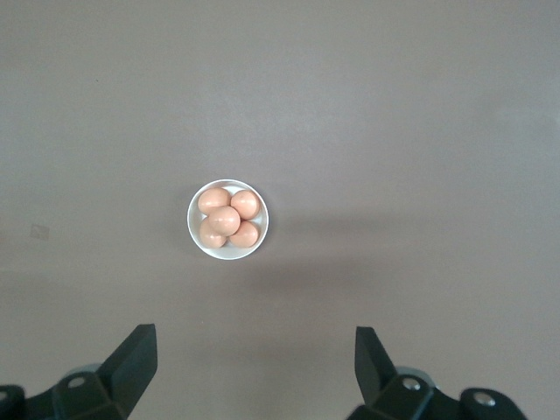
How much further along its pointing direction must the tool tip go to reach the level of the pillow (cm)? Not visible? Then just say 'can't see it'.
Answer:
can't see it
